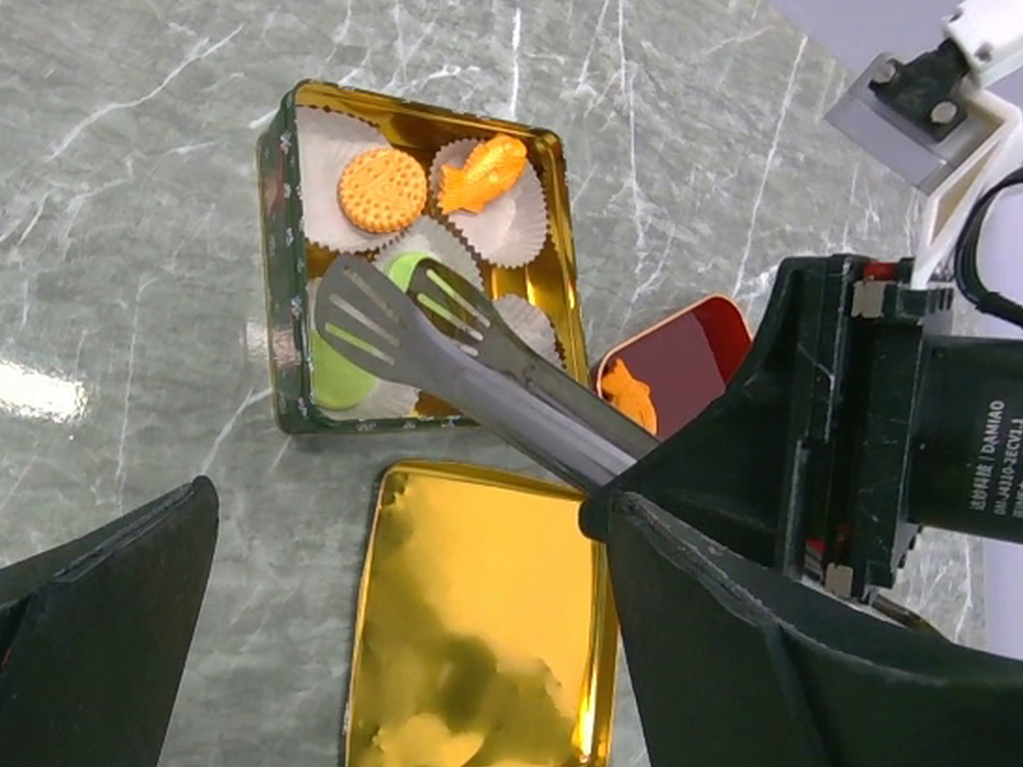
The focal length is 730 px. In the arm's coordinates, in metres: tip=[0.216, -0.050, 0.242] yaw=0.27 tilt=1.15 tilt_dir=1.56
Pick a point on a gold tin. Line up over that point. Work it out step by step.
Gold tin: pixel (485, 635)
Where the gripper would land: (172, 528)
Offset right in the image ≈ 0.179 m
Offset up in the image ≈ -0.056 m
Image right, in the arm's axes = (cos(yaw), sin(yaw)) = (cos(0.27), sin(0.27)) = (0.964, 0.267)
Image up, in the arm's axes = (-sin(yaw), cos(yaw)) = (-0.267, 0.964)
Move = offset right · image right + offset up · image up = 0.179 · (0.964, 0.267) + (-0.056) · (-0.267, 0.964) = (0.188, -0.006) m
Target = tip + move = (0.216, -0.050) + (0.188, -0.006) = (0.404, -0.056) m
Length of the move = √(0.188² + (-0.006)²) = 0.188 m
Lined up before the move (within 0.02 m)? 0.188 ≥ 0.02, so no
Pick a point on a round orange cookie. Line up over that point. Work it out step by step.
Round orange cookie: pixel (386, 186)
Where the gripper would land: (172, 528)
Offset right in the image ≈ 0.091 m
Offset up in the image ≈ 0.186 m
Image right, in the arm's axes = (cos(yaw), sin(yaw)) = (cos(0.27), sin(0.27)) = (0.964, 0.267)
Image up, in the arm's axes = (-sin(yaw), cos(yaw)) = (-0.267, 0.964)
Move = offset right · image right + offset up · image up = 0.091 · (0.964, 0.267) + 0.186 · (-0.267, 0.964) = (0.038, 0.204) m
Target = tip + move = (0.216, -0.050) + (0.038, 0.204) = (0.254, 0.154) m
Length of the move = √(0.038² + 0.204²) = 0.208 m
Lined up before the move (within 0.02 m)? 0.208 ≥ 0.02, so no
